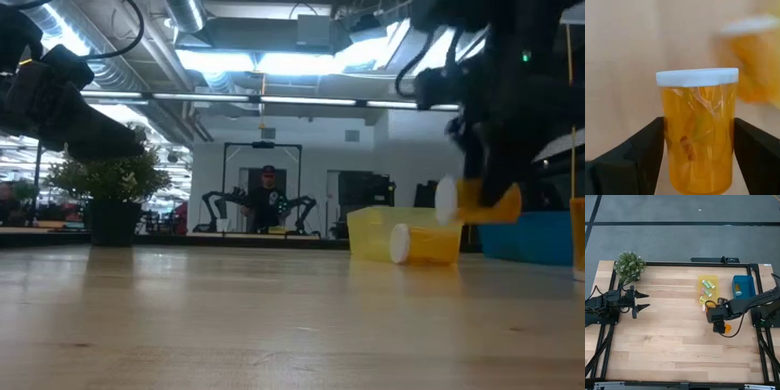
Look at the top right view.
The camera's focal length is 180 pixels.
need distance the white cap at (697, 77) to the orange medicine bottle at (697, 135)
0.030 m
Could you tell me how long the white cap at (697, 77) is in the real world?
0.044 m
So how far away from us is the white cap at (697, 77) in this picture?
0.086 m
